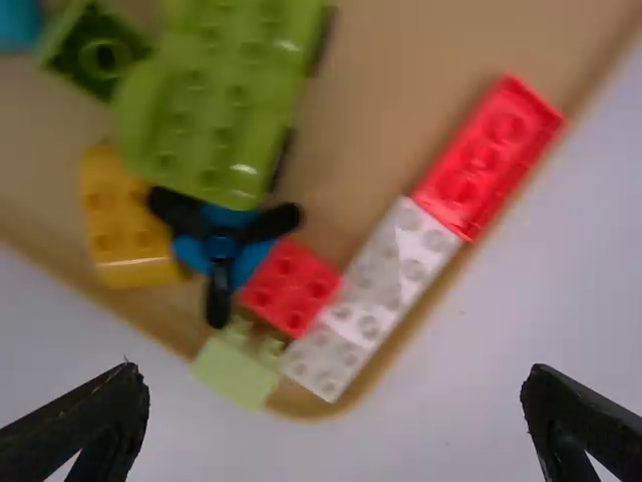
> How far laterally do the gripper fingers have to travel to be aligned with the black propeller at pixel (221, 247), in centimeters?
left by 4.2 cm
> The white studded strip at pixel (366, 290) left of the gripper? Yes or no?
no
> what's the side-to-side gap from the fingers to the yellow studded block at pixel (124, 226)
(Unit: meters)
left by 0.080 m
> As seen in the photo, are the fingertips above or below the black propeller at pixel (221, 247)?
below
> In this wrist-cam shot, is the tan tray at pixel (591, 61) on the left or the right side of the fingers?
right
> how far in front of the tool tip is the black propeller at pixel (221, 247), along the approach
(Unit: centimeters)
6.4 cm
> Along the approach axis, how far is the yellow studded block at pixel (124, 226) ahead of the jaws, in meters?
0.069 m
